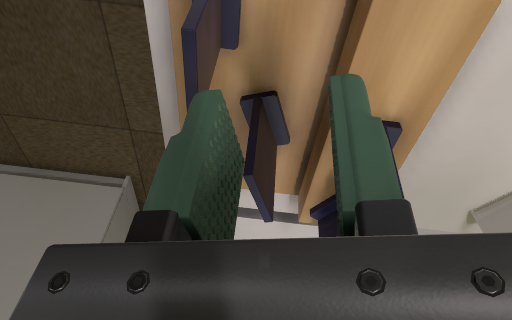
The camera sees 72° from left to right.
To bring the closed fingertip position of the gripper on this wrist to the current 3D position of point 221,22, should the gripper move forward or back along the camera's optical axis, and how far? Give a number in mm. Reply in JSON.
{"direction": "forward", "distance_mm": 81}

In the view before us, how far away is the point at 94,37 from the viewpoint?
42.56 inches

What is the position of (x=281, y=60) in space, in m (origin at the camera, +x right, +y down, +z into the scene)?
(0.017, -0.066, 0.234)

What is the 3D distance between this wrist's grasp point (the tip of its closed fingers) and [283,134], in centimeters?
14.5

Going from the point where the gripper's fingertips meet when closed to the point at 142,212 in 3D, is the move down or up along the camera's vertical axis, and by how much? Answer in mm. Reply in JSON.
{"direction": "down", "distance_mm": 26}

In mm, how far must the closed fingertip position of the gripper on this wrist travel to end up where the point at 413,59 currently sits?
107

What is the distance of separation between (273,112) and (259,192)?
2.84 inches

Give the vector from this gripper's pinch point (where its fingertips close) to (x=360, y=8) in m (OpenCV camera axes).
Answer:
(0.047, -0.069, 0.061)

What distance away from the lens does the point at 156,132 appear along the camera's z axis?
1.365 meters

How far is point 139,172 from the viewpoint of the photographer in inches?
61.34

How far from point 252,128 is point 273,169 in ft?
0.141

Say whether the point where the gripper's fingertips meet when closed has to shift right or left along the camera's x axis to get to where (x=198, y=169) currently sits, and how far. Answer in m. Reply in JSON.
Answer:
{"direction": "left", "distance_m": 0.025}

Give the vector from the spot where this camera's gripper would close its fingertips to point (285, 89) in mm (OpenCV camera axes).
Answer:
(11, -37, 120)

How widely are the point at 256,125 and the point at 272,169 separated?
0.040 m

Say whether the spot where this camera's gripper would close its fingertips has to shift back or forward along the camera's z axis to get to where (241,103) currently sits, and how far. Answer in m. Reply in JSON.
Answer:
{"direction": "forward", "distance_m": 0.125}

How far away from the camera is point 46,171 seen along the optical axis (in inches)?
62.55

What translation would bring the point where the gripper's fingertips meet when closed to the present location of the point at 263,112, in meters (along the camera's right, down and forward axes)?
(-0.004, -0.020, 0.120)

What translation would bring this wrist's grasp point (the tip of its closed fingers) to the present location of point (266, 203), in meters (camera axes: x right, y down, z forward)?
(-0.003, 0.041, 0.095)

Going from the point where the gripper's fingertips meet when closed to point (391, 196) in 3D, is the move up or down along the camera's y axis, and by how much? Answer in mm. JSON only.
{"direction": "down", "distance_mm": 21}

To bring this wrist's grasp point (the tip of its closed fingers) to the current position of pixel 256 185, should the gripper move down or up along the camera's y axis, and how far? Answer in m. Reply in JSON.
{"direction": "down", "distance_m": 0.028}
